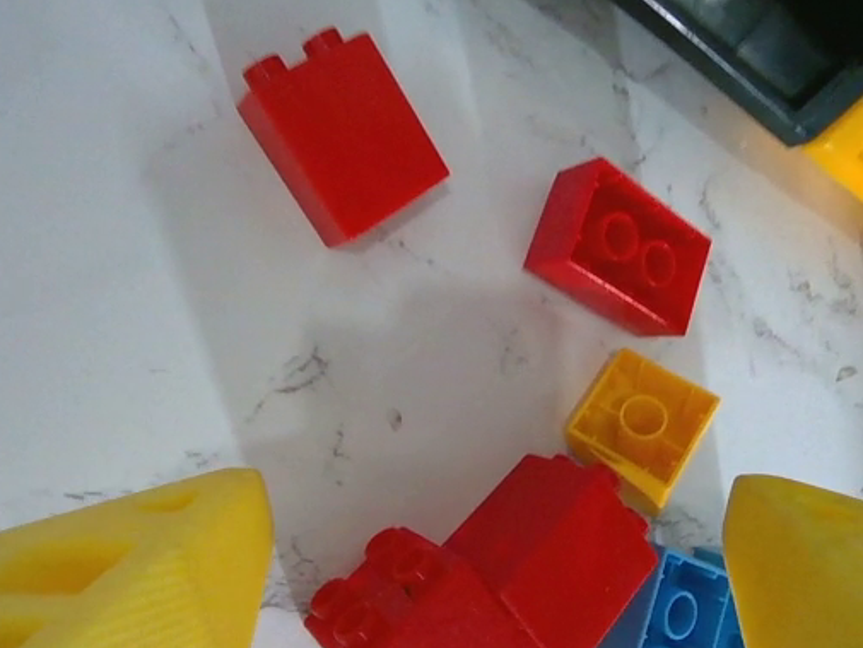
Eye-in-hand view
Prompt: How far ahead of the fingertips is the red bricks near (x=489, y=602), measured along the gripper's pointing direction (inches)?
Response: 1.0 in

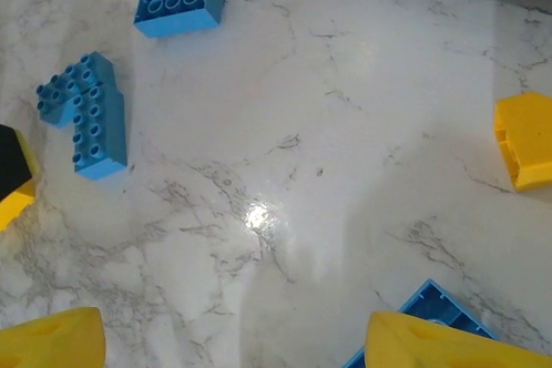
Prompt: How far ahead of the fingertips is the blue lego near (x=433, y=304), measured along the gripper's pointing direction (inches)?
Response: 2.6 in

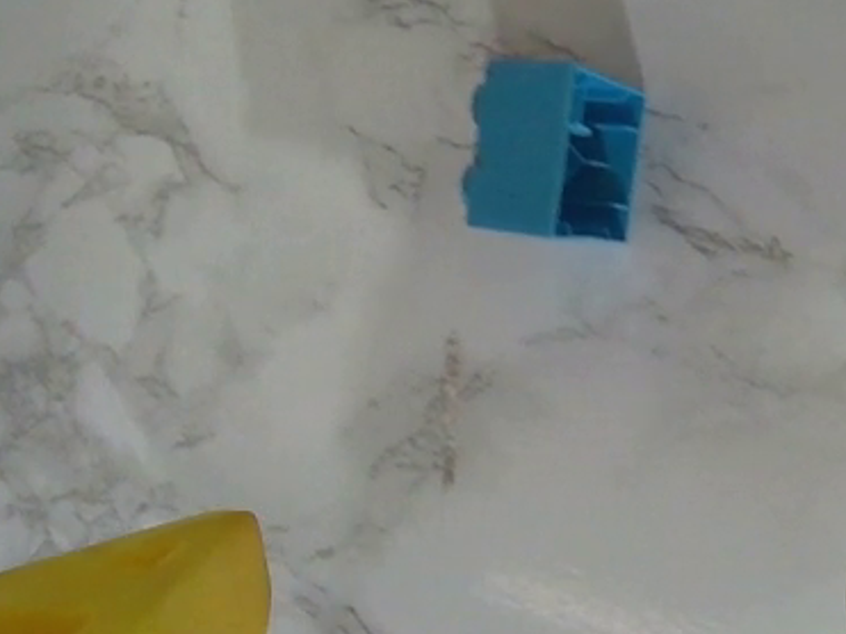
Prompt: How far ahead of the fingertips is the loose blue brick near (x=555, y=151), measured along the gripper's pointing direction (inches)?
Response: 3.1 in

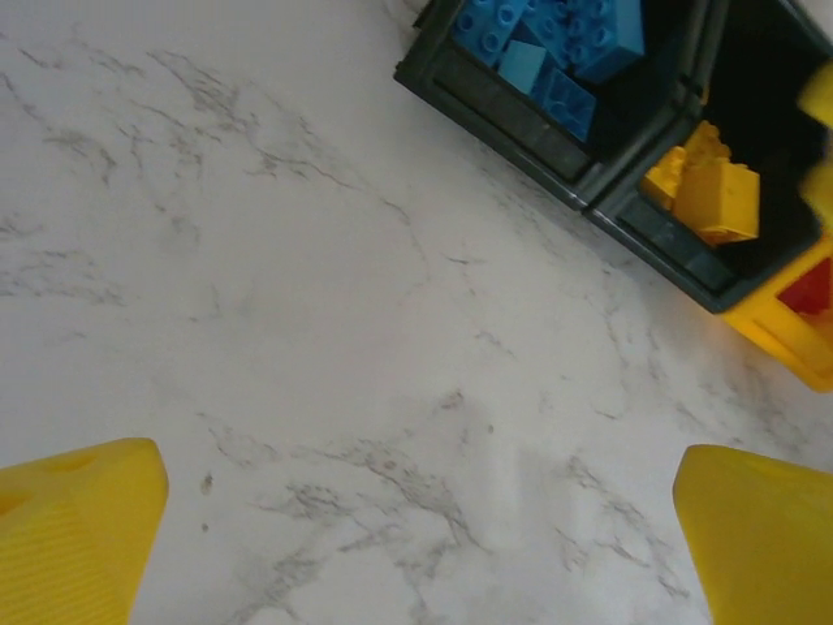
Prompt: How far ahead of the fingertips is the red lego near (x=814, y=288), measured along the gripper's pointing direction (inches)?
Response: 9.8 in

